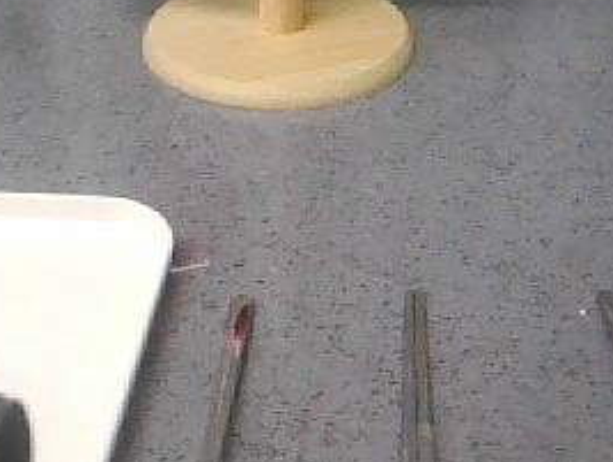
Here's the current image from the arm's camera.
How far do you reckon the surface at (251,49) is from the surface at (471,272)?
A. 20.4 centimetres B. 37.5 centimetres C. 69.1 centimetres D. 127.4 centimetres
A. 20.4 centimetres
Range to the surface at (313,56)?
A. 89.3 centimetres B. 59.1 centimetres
B. 59.1 centimetres
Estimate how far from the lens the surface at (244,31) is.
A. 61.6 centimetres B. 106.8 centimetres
A. 61.6 centimetres
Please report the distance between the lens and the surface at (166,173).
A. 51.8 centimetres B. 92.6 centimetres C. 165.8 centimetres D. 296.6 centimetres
A. 51.8 centimetres
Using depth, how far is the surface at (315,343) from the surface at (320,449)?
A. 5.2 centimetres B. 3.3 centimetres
A. 5.2 centimetres
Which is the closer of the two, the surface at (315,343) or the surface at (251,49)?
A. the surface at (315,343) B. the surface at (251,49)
A. the surface at (315,343)
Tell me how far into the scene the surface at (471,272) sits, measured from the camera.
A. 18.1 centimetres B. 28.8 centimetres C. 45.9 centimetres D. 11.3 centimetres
C. 45.9 centimetres
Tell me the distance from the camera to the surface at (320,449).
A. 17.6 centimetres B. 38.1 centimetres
B. 38.1 centimetres
